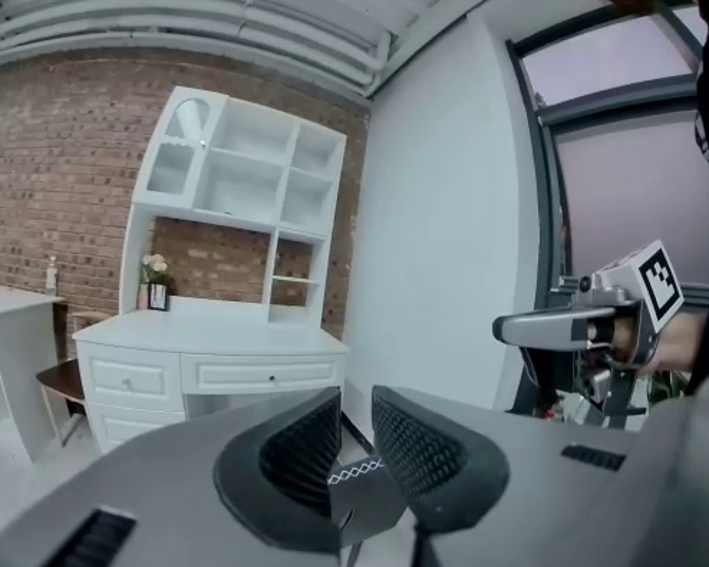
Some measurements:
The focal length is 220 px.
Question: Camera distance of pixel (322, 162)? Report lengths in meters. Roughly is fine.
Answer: I'd estimate 1.35 meters.

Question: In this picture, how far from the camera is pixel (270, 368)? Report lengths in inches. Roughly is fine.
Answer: Pixel (270, 368) sits about 28 inches away.

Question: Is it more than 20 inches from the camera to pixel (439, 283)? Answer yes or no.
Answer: Yes.

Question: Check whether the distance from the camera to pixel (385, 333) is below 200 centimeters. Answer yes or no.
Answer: Yes.

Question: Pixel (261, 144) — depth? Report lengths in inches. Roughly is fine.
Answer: It's roughly 46 inches from the lens.

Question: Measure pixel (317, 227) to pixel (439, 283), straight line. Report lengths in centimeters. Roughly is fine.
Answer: Approximately 75 centimeters.

